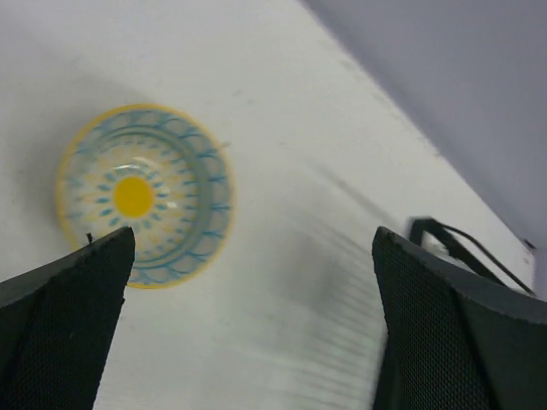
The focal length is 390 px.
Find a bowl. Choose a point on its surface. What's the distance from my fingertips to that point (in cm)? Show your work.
Where the fingertips would meet: at (248, 255), depth ≈ 14.8 cm
Bowl: at (144, 169), depth ≈ 29.0 cm
Forward = object depth − fingertip depth = 29.0 − 14.8 = 14.2 cm
Right of the fingertips ≈ -8.5 cm
Down from the fingertips ≈ -4.0 cm
Total distance = √(forward² + right² + down²) = √(14.2² + (-8.5)² + (-4.0)²) = 17.0 cm
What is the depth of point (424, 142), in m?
0.60
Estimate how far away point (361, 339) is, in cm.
45.6
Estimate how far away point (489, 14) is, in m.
0.41
